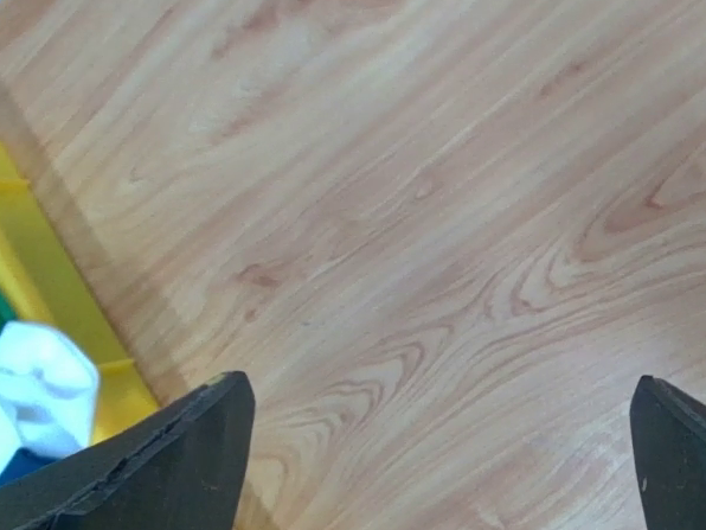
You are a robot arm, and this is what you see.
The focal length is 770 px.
What is the distance between the camera and the spot at pixel column 30, row 346?
Answer:
38.2 centimeters
What is the distance between the camera and the spot at pixel column 270, row 241?
Answer:
40.8 centimeters
What is the distance between the camera and the spot at pixel column 608, row 515?
Answer:
32.8 centimeters
